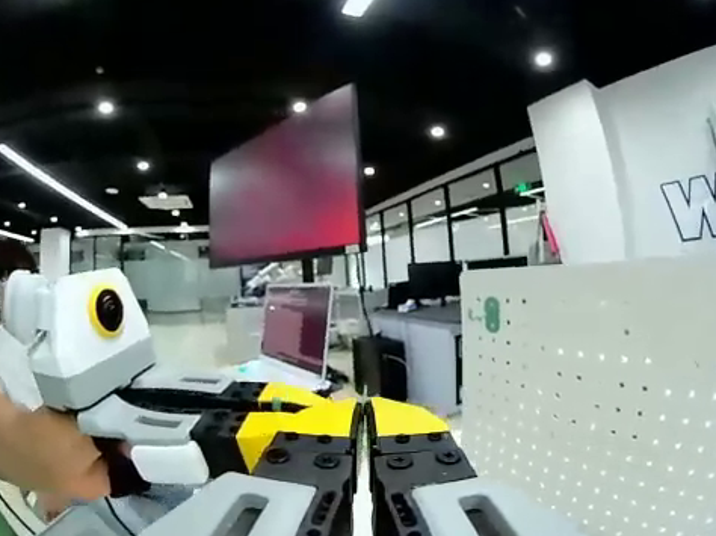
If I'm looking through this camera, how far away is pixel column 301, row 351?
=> Estimated at 79 cm.
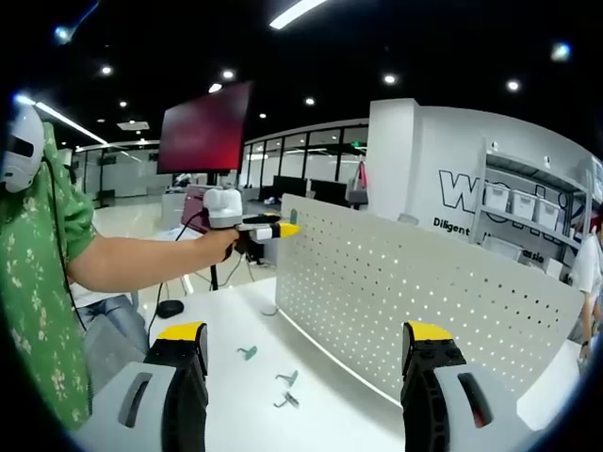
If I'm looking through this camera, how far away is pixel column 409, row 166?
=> Estimated at 216 cm.
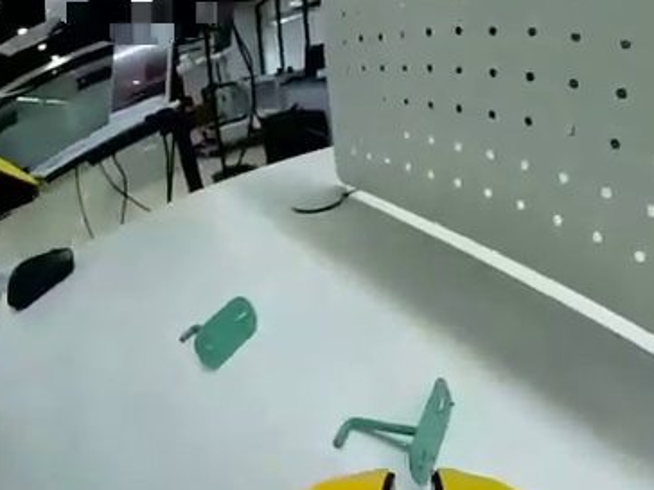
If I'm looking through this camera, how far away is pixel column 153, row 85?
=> Estimated at 60 cm.
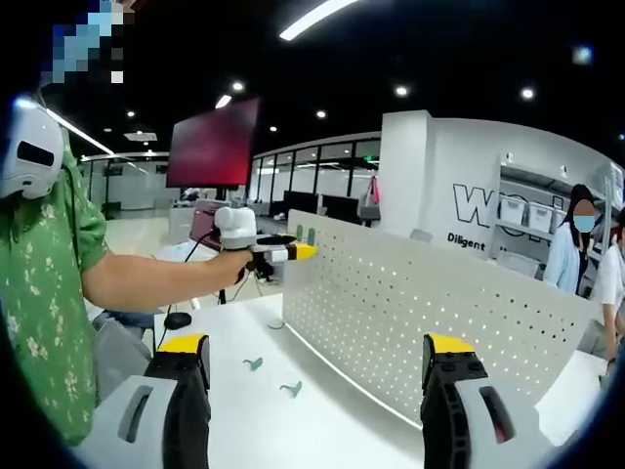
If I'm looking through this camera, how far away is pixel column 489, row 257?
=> Estimated at 181 cm.
